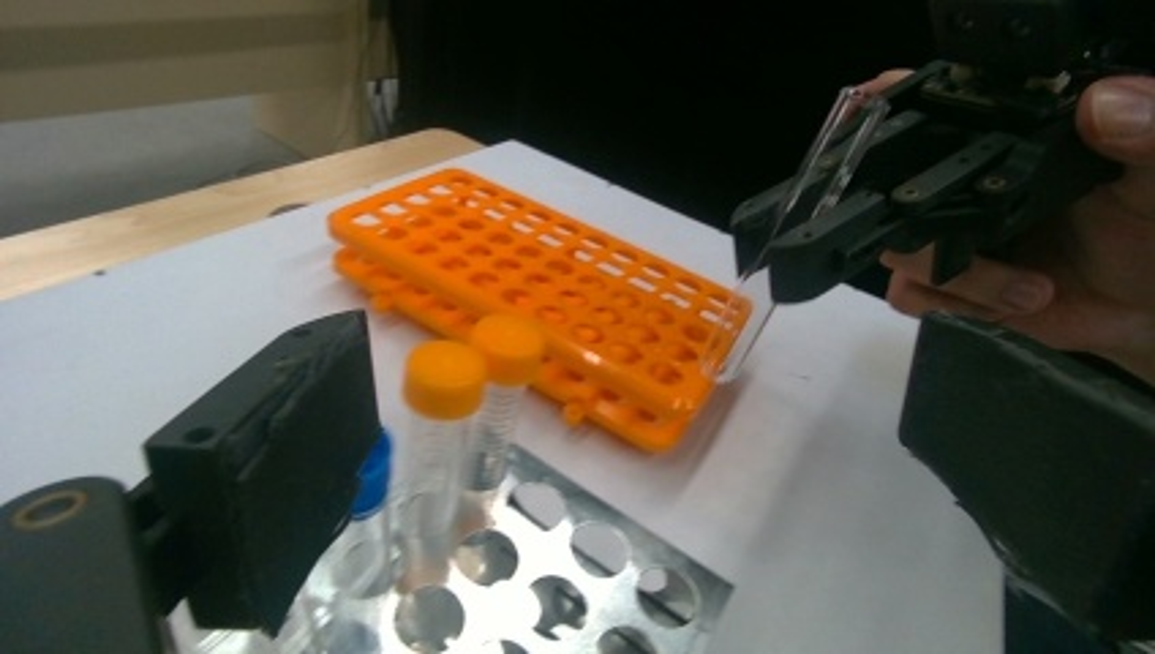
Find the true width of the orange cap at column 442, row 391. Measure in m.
0.019 m

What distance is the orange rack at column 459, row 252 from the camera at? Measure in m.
0.346 m

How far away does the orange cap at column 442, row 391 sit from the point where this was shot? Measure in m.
0.145 m

